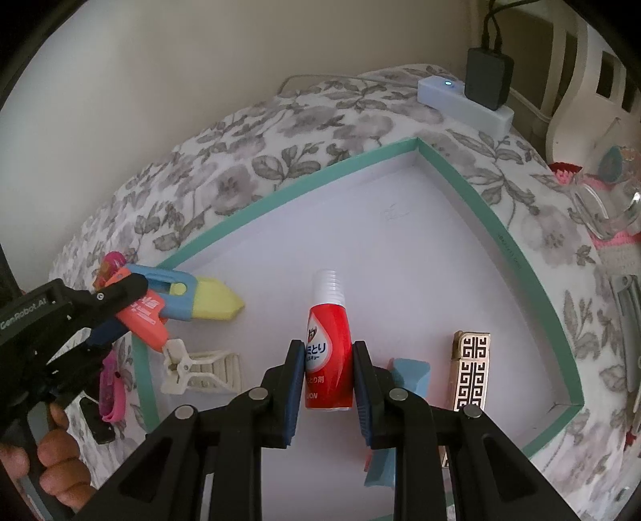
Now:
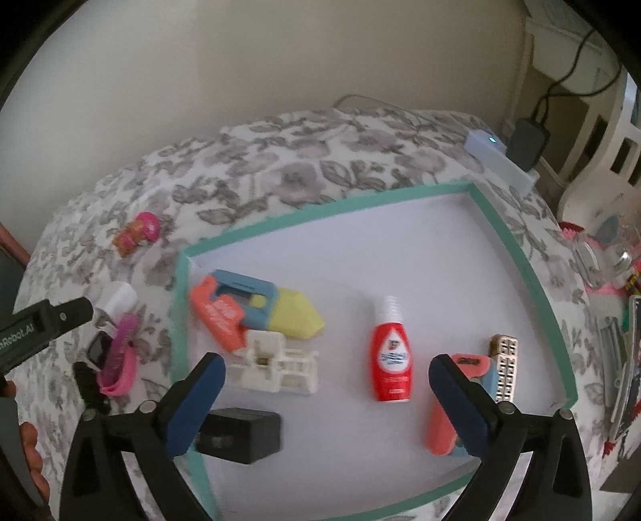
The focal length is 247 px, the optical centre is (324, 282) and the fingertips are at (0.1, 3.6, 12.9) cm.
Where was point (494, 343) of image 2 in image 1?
[456, 343]
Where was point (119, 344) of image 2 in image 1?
[106, 376]
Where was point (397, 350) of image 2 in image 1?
[314, 340]
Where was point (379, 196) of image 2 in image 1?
[311, 179]
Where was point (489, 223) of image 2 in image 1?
[449, 184]
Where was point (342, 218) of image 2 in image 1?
[274, 214]
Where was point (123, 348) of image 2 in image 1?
[111, 379]
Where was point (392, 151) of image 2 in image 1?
[331, 125]
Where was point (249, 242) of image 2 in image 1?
[189, 261]
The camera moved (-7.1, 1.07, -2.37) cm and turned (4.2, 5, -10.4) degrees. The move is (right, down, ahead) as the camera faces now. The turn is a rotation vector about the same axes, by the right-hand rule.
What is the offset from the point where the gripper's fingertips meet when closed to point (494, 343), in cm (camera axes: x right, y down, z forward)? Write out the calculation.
Match in image 1: (456, 343)
Lens distortion: too large to triangulate
Depth ≈ 15.1 cm
Right of the camera ≈ 12.8 cm
Down from the camera ≈ 4.6 cm
From the fingertips = (right, down, depth) - fingertips = (12.8, 4.6, 15.1) - (0.1, 3.6, 12.9) = (12.7, 1.0, 2.2) cm
Between the fingers? no
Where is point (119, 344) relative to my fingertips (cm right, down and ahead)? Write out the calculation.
Match in image 1: (106, 376)
Lens distortion: too large to triangulate
Depth ≈ 16.3 cm
Right of the camera ≈ -18.8 cm
Down from the camera ≈ 5.7 cm
From the fingertips = (right, down, depth) - fingertips = (-18.8, 5.7, 16.3) - (0.1, 3.6, 12.9) = (-18.9, 2.1, 3.4) cm
Between the fingers? no
